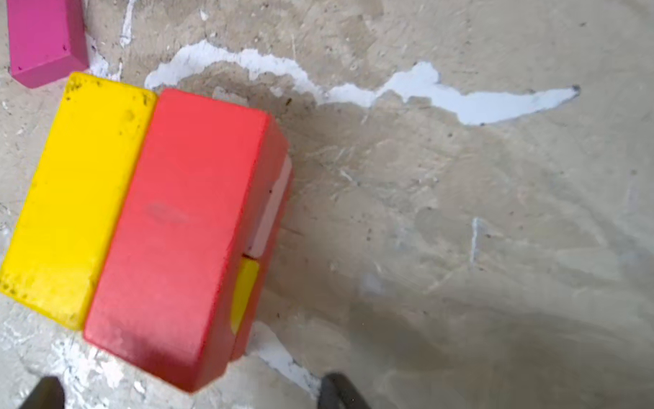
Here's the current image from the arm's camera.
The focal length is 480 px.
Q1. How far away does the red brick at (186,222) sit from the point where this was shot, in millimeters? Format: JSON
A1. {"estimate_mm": 107}

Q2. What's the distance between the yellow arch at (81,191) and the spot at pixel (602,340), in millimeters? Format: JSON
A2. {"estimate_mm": 142}

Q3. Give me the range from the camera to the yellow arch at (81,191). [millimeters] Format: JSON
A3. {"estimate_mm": 109}

